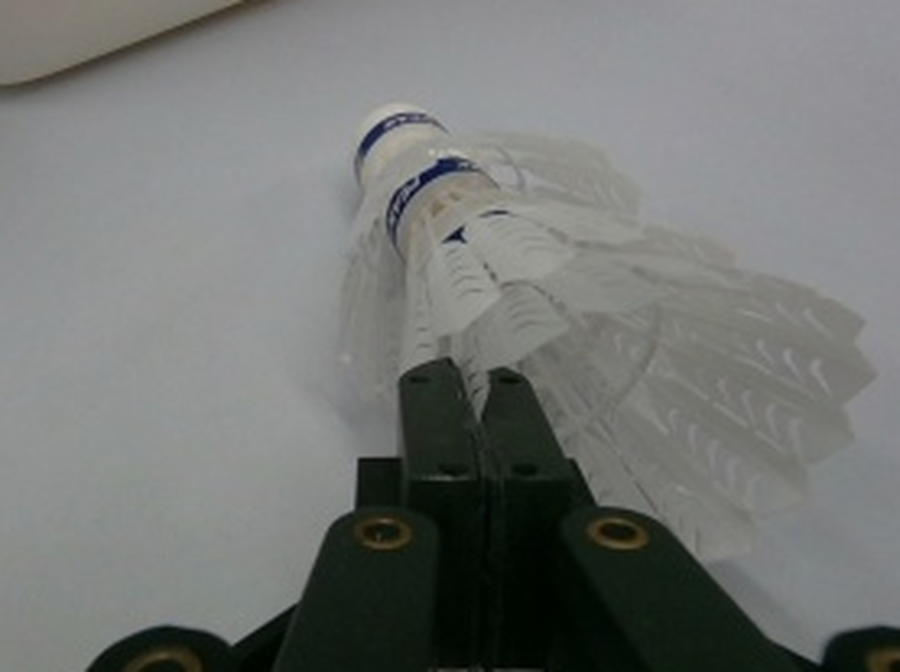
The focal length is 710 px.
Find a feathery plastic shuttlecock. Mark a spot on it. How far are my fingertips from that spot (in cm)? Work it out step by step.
Where the fingertips would meet: pixel (454, 417), depth: about 11.2 cm
Feathery plastic shuttlecock: pixel (661, 423), depth: about 10.8 cm
Ahead = object depth - fingertip depth = 10.8 - 11.2 = -0.4 cm
Right of the fingertips: about 3.1 cm
Down from the fingertips: about 0.1 cm
Total distance = sqrt(ahead^2 + right^2 + down^2) = sqrt((-0.4)^2 + 3.1^2 + 0.1^2) = 3.1 cm
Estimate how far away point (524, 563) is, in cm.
7.5
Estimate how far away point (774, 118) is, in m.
0.206
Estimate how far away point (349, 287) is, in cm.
15.8
